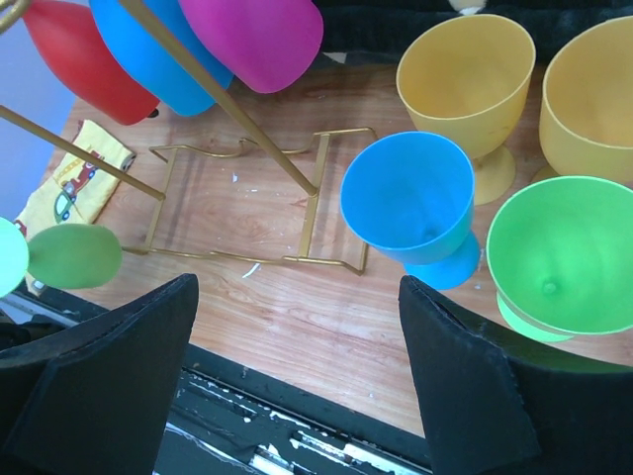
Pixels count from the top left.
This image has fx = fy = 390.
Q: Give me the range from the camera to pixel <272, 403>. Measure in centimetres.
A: 42.5 cm
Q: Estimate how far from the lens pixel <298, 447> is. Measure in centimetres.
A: 39.1 cm
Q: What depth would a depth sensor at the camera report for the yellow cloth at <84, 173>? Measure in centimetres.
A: 67.8 cm
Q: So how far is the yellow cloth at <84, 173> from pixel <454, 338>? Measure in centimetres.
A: 74.6 cm
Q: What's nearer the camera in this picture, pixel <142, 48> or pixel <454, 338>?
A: pixel <454, 338>
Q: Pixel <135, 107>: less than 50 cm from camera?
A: yes
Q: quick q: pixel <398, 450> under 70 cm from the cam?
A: yes
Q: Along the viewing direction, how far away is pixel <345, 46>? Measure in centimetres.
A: 36.8 cm
